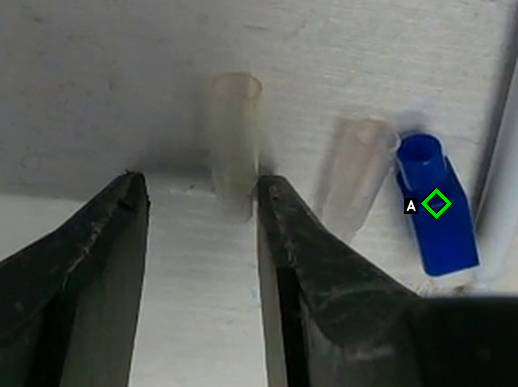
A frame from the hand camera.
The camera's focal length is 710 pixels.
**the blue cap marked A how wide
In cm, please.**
1.2

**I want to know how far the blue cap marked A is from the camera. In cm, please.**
14.1

